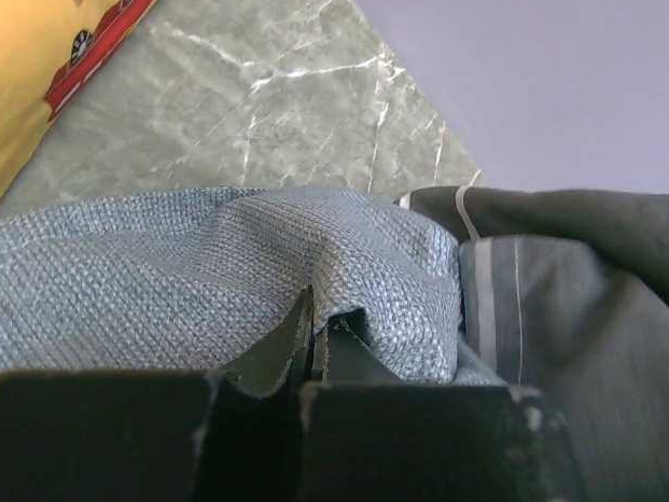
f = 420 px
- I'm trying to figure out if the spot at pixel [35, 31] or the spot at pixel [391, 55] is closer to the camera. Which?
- The spot at pixel [35, 31] is nearer the lens.
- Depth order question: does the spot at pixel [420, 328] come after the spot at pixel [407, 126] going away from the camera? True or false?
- False
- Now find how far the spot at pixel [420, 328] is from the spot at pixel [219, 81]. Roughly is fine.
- Around 25 centimeters, point to point.
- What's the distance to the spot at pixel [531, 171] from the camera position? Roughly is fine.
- It's 53 centimeters away.
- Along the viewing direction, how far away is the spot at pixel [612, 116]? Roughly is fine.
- Estimated at 43 centimeters.
